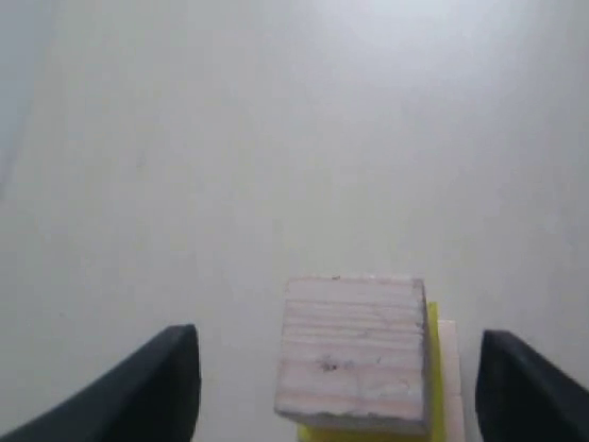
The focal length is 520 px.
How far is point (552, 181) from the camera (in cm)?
39.2
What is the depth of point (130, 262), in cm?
43.6
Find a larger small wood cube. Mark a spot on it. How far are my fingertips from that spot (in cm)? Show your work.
Where the fingertips would meet: at (345, 366), depth ≈ 12.0 cm
Larger small wood cube: at (355, 349), depth ≈ 17.6 cm
Ahead = object depth - fingertip depth = 17.6 - 12.0 = 5.6 cm
Right of the fingertips ≈ 0.4 cm
Down from the fingertips ≈ 0.9 cm
Distance = sqrt(ahead^2 + right^2 + down^2) = sqrt(5.6^2 + 0.4^2 + 0.9^2) = 5.7 cm
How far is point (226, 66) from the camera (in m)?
0.511
